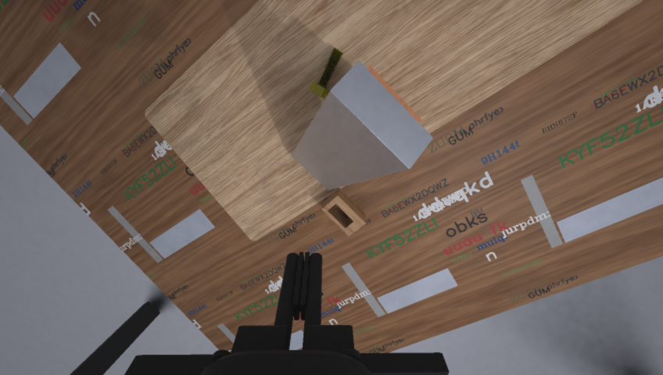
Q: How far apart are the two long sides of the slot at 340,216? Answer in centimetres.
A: 1.8
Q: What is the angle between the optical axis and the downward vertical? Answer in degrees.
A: 20
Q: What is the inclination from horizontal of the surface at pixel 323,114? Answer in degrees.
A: 57
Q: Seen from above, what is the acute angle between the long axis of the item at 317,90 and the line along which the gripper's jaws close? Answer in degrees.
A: 63
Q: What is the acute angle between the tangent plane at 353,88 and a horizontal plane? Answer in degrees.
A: 33
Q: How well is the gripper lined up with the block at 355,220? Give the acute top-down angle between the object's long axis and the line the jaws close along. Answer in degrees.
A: 45
